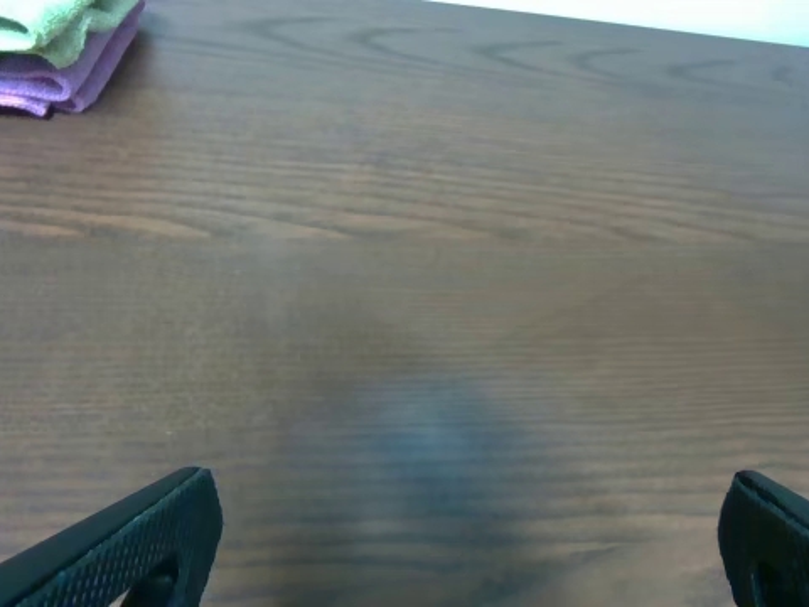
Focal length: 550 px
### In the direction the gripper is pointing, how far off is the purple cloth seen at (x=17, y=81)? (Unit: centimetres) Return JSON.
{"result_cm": 26.2}

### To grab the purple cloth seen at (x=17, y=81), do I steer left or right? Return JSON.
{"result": "left"}

